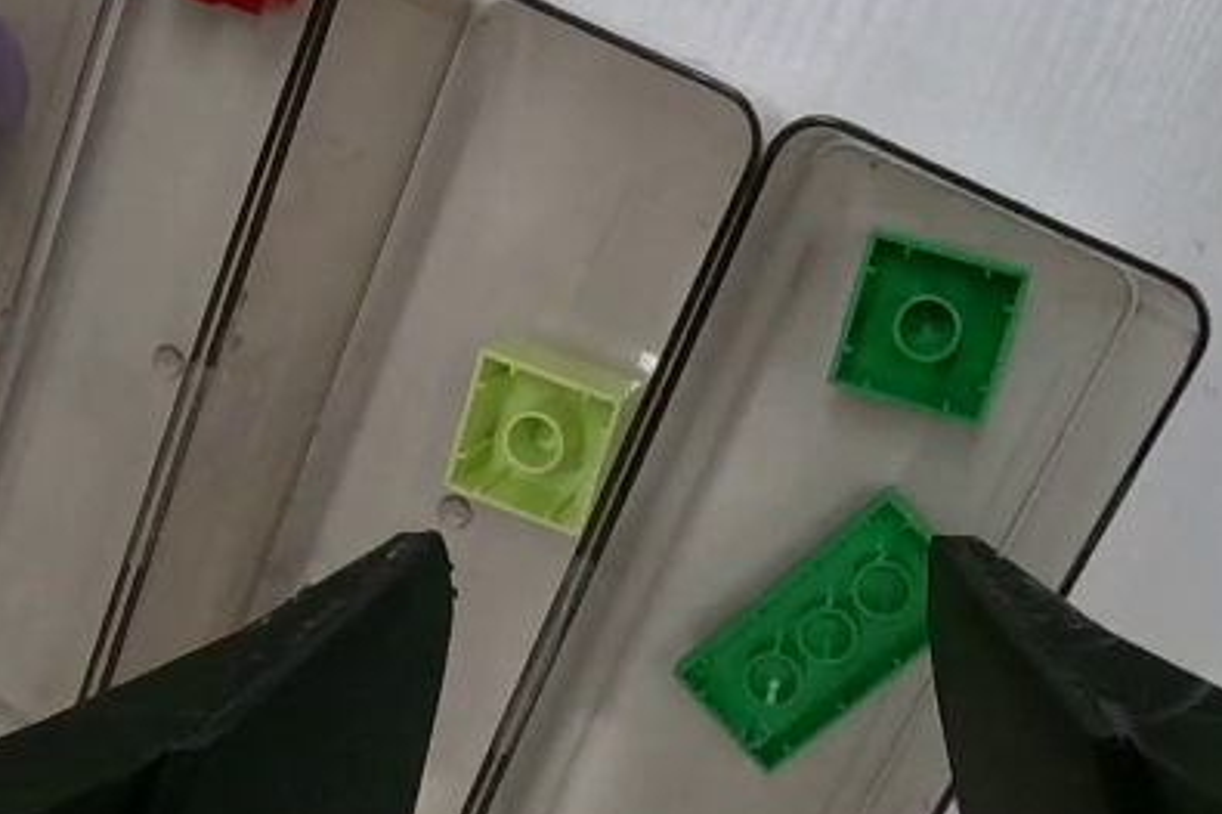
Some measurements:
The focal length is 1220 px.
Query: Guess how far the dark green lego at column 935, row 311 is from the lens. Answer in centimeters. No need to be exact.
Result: About 24 centimeters.
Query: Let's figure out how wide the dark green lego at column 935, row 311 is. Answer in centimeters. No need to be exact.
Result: About 3 centimeters.
